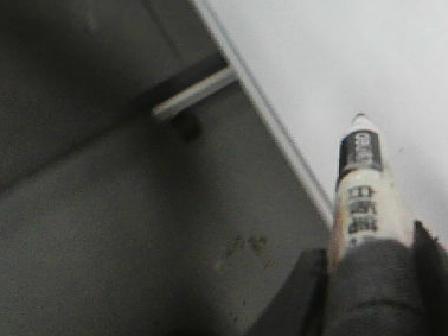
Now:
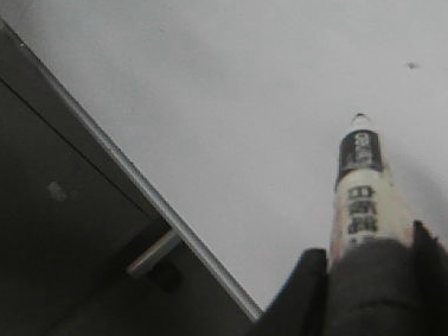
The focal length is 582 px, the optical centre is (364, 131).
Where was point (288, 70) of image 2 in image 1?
out of view
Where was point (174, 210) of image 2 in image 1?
[237, 52]
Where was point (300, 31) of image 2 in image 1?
out of view
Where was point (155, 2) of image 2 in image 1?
out of view
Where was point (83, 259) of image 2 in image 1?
[112, 90]
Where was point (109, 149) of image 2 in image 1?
out of view
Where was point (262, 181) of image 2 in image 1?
[340, 38]
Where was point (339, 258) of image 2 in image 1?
on the gripper
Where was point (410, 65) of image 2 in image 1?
out of view
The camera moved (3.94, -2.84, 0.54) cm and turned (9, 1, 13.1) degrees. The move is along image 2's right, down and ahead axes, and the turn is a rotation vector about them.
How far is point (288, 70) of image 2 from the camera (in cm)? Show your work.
In image 1: out of view, so can't triangulate
Estimated depth ≈ 34.9 cm
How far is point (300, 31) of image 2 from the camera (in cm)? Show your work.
In image 1: out of view, so can't triangulate
Estimated depth ≈ 33.2 cm
